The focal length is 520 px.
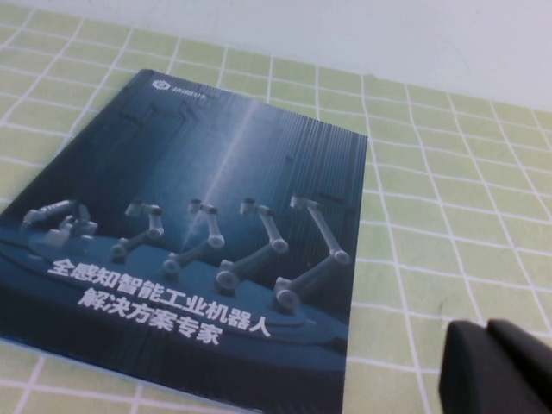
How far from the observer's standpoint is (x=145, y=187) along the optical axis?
0.35 metres

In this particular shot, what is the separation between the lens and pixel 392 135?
1.595ft

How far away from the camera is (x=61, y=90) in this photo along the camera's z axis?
42.7cm

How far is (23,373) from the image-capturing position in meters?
0.24

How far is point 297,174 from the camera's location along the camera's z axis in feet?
1.32

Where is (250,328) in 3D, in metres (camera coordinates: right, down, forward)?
(-0.013, 0.060, 0.286)

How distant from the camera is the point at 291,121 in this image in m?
0.46

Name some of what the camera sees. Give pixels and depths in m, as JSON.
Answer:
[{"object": "book", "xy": [191, 234], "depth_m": 0.328}]

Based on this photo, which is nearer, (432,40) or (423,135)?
(423,135)

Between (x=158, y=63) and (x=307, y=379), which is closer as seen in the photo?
(x=307, y=379)

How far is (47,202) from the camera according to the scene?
325mm

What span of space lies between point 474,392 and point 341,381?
19.4 cm

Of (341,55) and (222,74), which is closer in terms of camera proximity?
(222,74)

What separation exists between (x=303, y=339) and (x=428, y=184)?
21.1 centimetres

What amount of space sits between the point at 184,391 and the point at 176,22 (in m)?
0.41

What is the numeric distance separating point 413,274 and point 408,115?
225 millimetres

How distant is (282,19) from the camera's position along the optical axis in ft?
1.75

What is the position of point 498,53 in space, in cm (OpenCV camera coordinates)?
(23.5, -17.2, 55.3)
